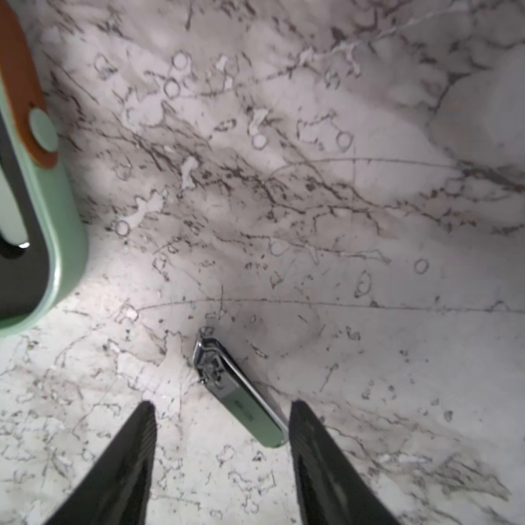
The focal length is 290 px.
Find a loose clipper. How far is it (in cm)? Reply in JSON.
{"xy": [237, 390], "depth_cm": 11.1}
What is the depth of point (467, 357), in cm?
12.1
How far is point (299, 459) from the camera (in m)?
0.086
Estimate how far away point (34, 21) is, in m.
0.093
